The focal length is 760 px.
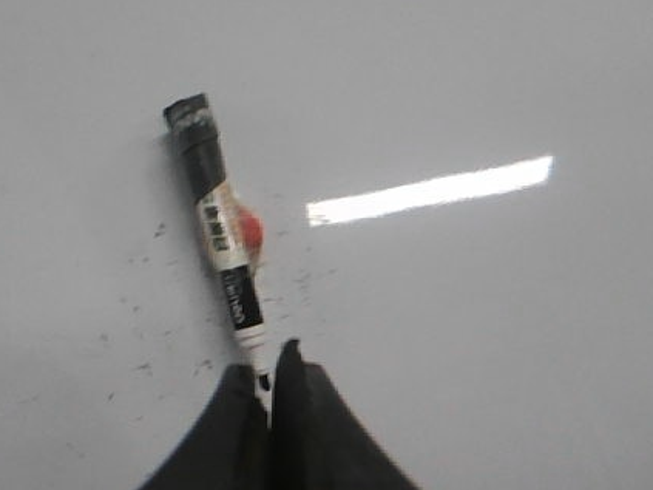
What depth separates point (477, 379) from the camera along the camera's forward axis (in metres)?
0.367

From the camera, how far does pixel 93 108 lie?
1.169ft

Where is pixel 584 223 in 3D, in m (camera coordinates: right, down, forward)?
(0.123, -0.010, 0.373)

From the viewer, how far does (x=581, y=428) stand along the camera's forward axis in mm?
370

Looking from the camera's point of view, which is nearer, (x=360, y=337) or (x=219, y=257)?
(x=219, y=257)

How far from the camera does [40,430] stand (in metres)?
0.352

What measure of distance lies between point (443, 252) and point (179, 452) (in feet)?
0.936

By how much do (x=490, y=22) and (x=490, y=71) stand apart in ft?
0.078

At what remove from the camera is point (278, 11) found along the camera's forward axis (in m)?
0.364

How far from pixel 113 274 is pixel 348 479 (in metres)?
0.291

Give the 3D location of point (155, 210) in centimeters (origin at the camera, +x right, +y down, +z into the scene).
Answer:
(-8.2, -1.6, 35.8)

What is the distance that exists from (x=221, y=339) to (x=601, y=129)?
0.208 metres

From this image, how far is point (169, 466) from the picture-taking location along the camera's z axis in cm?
8.9

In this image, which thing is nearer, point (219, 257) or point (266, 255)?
point (219, 257)

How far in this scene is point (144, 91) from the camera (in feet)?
1.176

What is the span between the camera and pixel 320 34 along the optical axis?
365 millimetres

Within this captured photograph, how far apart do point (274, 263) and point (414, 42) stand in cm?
12.6

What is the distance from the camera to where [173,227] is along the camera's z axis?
1.175 ft

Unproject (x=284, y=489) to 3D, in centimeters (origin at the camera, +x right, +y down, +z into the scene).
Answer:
(-0.6, 3.4, 10.4)

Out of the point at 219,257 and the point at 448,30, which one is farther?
the point at 448,30

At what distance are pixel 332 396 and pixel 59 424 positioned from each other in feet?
0.929
